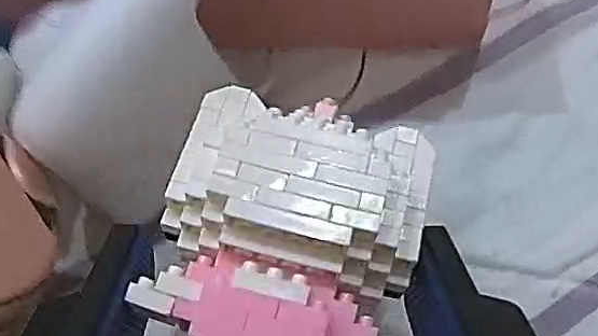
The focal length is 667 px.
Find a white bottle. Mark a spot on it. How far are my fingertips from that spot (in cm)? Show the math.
Where the fingertips would meet: pixel (280, 261), depth ~ 12.9 cm
White bottle: pixel (126, 84), depth ~ 13.4 cm
Forward = object depth - fingertip depth = 13.4 - 12.9 = 0.5 cm
Right of the fingertips ~ -3.1 cm
Down from the fingertips ~ -3.5 cm
Distance = sqrt(forward**2 + right**2 + down**2) = sqrt(0.5**2 + (-3.1)**2 + (-3.5)**2) = 4.7 cm
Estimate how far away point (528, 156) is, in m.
0.16
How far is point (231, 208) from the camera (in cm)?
10.0
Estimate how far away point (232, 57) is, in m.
0.18
